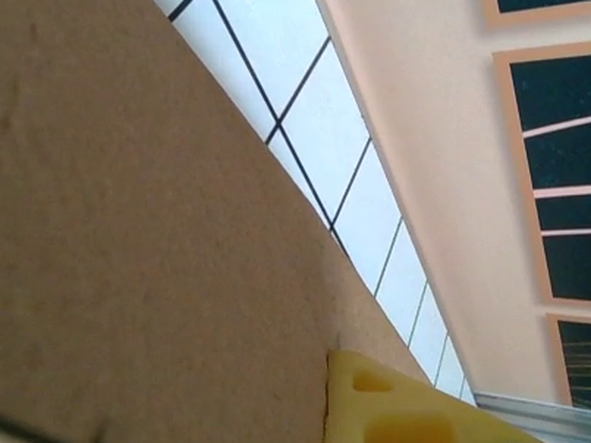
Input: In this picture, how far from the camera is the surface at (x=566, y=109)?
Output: Depth: 442 mm.
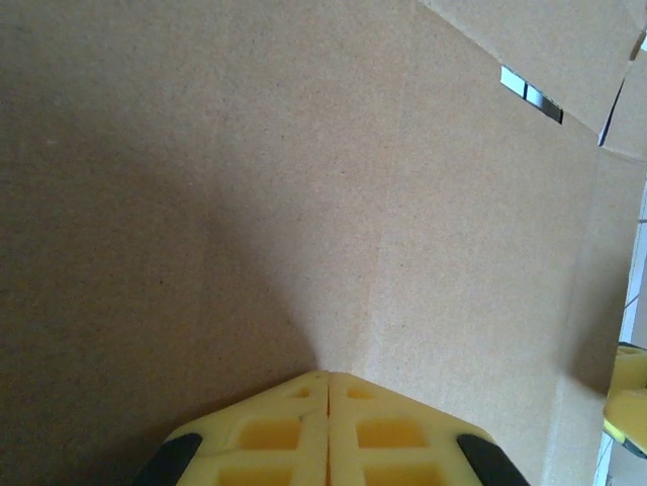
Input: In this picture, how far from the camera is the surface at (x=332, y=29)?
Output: Depth: 87 mm.
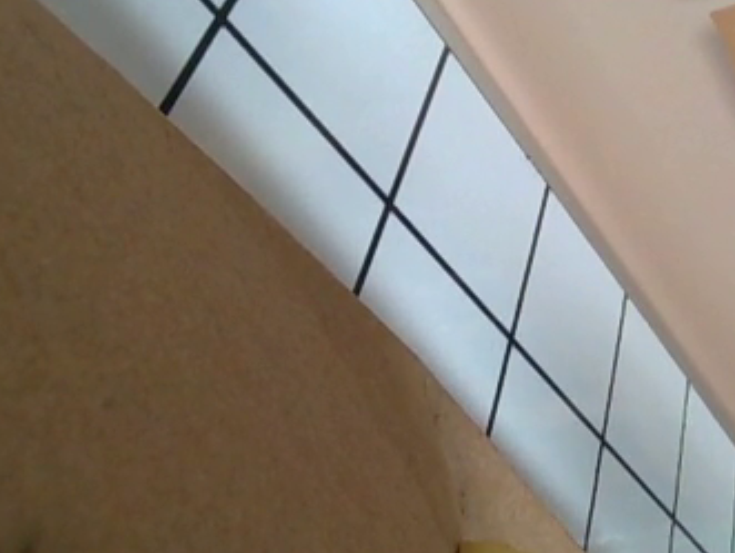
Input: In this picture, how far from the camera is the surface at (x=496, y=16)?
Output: Depth: 430 mm.
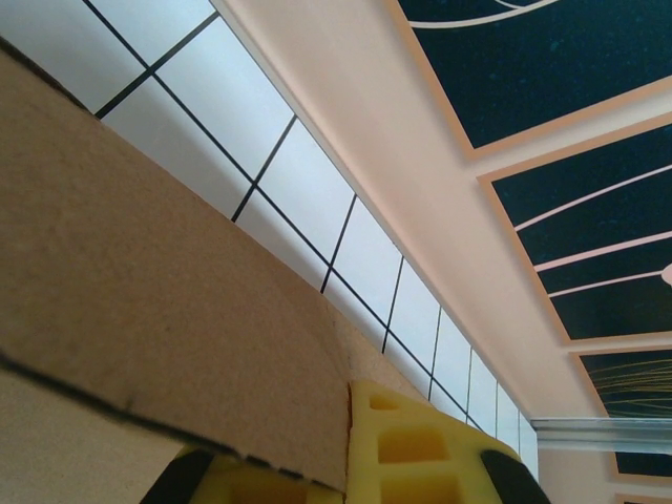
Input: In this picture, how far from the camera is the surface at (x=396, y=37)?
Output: Depth: 342 mm.
